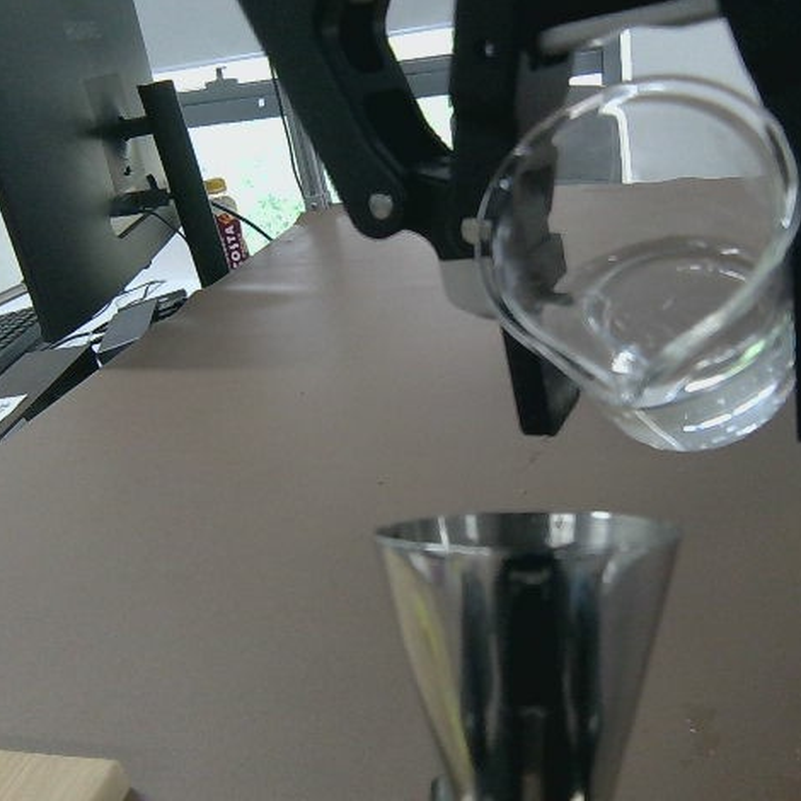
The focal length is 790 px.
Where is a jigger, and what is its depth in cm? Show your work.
Location: (529, 612)
Edge pixels: (409, 656), (648, 656)
Apparent size = 648 - 409 = 239 px
Real size ~ 3.5 cm
Distance from the camera = focal length * real size / apparent size = 790 * 3.5 / 239 = 11.6 cm
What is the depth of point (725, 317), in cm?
12.2
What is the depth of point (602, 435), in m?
0.525
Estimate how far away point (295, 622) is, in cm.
40.4
